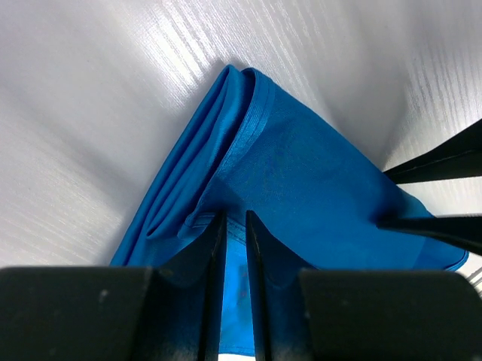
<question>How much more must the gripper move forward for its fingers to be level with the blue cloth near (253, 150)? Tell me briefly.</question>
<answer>Roughly 1.6 centimetres ahead of the tips.</answer>
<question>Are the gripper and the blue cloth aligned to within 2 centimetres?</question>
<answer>No</answer>
